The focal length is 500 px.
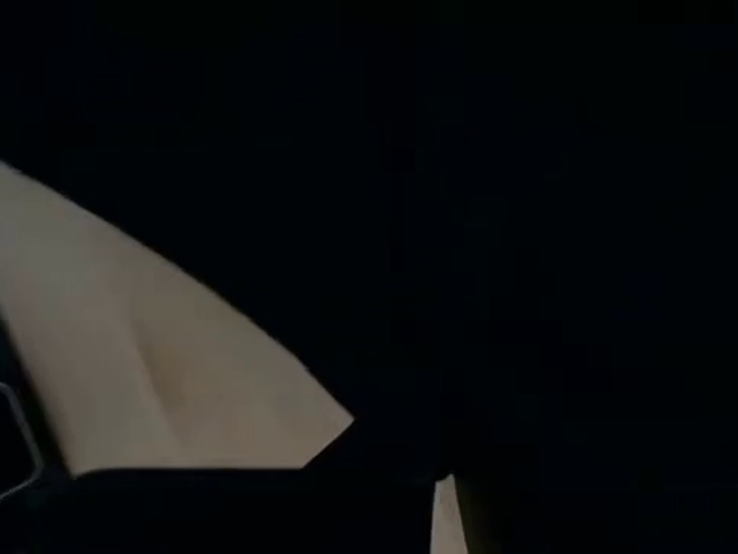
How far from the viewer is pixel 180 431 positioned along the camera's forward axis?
19.7 centimetres

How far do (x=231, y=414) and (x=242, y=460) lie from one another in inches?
0.72

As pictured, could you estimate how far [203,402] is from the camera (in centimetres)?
19.2

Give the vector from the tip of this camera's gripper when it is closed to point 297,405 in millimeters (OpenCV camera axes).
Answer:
(-42, 27, 73)

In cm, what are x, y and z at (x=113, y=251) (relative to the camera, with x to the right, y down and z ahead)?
(-9.8, -1.0, 19.5)

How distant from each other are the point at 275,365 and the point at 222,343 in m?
0.023

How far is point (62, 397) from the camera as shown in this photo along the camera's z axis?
0.211 m

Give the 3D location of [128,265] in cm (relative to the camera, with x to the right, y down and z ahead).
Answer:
(-9.2, -0.4, 19.4)

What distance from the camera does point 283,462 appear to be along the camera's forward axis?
0.610ft

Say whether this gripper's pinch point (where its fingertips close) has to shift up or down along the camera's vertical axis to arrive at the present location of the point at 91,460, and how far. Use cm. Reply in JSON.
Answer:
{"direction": "down", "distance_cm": 5.7}

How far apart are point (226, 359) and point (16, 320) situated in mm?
98

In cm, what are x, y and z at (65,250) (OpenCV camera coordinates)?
(-12.0, -1.1, 20.2)

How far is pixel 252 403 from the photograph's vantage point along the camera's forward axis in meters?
0.187

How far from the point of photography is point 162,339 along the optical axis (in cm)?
19.4

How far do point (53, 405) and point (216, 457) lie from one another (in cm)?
7.7

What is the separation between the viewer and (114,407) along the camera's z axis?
204mm

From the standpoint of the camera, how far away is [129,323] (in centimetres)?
19.7

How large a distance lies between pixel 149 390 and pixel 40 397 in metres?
0.055

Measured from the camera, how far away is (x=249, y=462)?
7.48 inches

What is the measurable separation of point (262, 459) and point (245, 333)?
0.048 m

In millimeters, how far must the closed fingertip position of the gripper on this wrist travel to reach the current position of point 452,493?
83
